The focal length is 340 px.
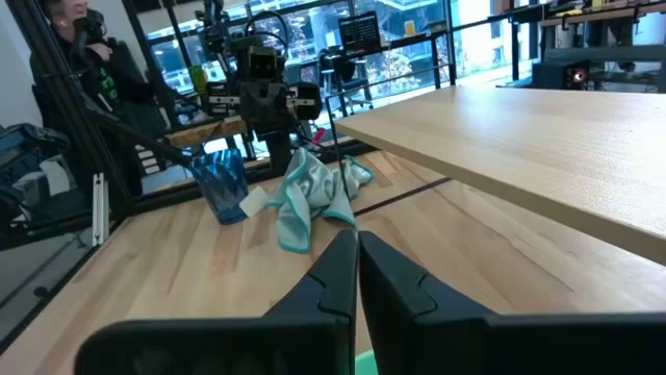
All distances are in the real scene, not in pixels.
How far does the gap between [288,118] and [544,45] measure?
12.477ft

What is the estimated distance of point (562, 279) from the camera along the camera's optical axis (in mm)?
324

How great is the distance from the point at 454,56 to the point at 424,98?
4713 mm

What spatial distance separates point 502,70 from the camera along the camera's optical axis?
4.655 metres

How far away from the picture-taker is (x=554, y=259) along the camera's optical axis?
1.149ft

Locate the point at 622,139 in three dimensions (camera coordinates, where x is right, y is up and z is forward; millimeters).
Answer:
(186, 31, 215)

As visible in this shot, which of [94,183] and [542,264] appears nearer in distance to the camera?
[542,264]

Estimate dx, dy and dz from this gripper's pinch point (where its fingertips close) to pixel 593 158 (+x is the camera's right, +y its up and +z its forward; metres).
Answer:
(0.144, 0.036, 0.090)

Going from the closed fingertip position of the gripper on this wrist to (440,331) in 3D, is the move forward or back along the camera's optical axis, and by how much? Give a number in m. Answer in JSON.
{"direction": "back", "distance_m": 0.057}

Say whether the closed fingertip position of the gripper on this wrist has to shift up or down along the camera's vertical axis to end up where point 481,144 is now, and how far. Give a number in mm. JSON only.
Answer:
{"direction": "up", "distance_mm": 52}

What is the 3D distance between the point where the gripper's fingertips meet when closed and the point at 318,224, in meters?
0.412

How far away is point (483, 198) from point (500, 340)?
1.650 feet

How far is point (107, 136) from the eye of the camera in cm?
73.3

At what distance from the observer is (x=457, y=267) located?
0.371 metres

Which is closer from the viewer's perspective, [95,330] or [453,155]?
[453,155]

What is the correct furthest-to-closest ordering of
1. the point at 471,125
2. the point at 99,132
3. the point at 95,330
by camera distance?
the point at 99,132, the point at 95,330, the point at 471,125

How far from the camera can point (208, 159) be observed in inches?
22.43

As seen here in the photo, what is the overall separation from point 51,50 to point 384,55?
14.603 feet

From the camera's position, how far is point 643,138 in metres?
0.210

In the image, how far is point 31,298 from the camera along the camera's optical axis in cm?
49.9

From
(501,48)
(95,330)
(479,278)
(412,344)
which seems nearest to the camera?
(412,344)

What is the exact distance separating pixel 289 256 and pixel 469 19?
5033mm

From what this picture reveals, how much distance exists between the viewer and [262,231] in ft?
1.780

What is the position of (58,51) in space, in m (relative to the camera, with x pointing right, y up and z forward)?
(-0.492, 0.244, 0.601)

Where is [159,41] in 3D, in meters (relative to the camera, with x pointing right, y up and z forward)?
(-1.893, 1.598, 3.664)

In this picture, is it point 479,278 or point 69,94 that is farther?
point 69,94

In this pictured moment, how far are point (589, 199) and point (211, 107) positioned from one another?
0.526 meters
